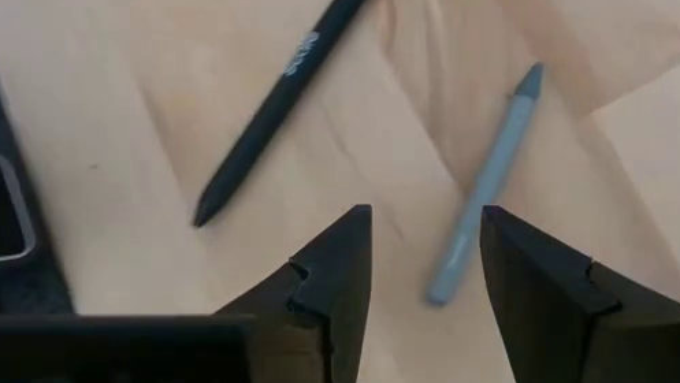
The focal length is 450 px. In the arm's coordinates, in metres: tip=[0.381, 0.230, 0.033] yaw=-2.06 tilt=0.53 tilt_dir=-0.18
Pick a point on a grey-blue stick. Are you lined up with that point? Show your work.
Grey-blue stick: at (487, 186)
Spot straight below the gripper: (444, 219)
Offset right in the image ≈ 0.015 m
Offset up in the image ≈ 0.010 m
Image right, in the arm's axes = (cos(yaw), sin(yaw)) = (cos(-2.06), sin(-2.06)) = (-0.470, -0.883)
Image up, in the arm's axes = (-sin(yaw), cos(yaw)) = (0.883, -0.470)
Move = offset right × image right + offset up × image up = 0.015 × (-0.470, -0.883) + 0.010 × (0.883, -0.470) = (0.002, -0.018) m
New position = tip + move = (0.381, 0.230) + (0.002, -0.018) = (0.383, 0.212) m
Length of the move = √(0.002² + (-0.018)²) = 0.018 m
Lined up (within 0.02 m)? 0.018 < 0.02, so yes
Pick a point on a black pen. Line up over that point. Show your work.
Black pen: at (304, 62)
Spot straight below the gripper: (444, 219)
Offset right in the image ≈ -0.049 m
Offset up in the image ≈ 0.056 m
Image right, in the arm's axes = (cos(yaw), sin(yaw)) = (cos(-2.06), sin(-2.06)) = (-0.470, -0.883)
Image up, in the arm's axes = (-sin(yaw), cos(yaw)) = (0.883, -0.470)
Move = offset right × image right + offset up × image up = -0.049 × (-0.470, -0.883) + 0.056 × (0.883, -0.470) = (0.072, 0.017) m
New position = tip + move = (0.381, 0.230) + (0.072, 0.017) = (0.453, 0.247) m
Length of the move = √(0.072² + 0.017²) = 0.074 m
Lined up before the move (within 0.02 m)? 0.074 ≥ 0.02, so no
